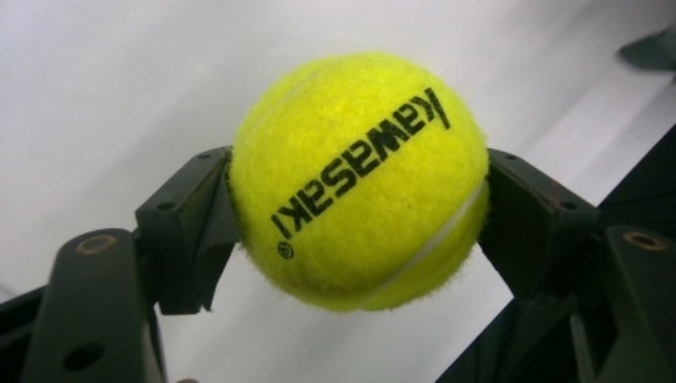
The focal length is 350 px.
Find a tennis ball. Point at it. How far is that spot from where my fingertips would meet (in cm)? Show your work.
Where the fingertips would meet: pixel (353, 176), depth ≈ 10.8 cm
Tennis ball: pixel (357, 171), depth ≈ 7.2 cm
Ahead = object depth − fingertip depth = 7.2 − 10.8 = -3.6 cm
Right of the fingertips ≈ -0.1 cm
Down from the fingertips ≈ 0.0 cm
Straight-line distance = √(ahead² + right² + down²) = √((-3.6)² + (-0.1)² + 0.0²) = 3.6 cm
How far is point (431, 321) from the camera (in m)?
0.213
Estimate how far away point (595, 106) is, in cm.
21.2
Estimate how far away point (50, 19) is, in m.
0.154
